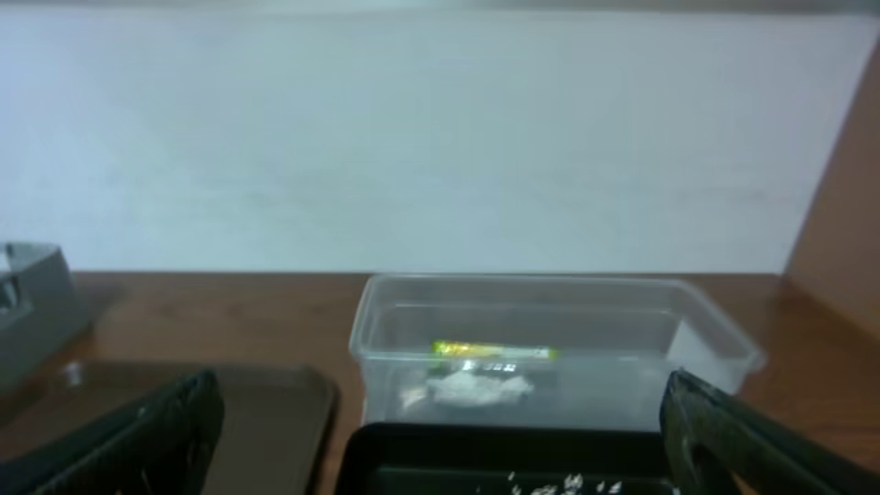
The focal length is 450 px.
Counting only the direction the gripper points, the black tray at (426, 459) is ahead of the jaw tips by 18.3 centimeters.
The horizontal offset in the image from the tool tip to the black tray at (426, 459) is 0.8 centimeters left.
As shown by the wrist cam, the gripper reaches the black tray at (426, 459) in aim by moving down.
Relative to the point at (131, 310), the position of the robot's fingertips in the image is lower.
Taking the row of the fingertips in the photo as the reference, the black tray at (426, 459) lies below it.
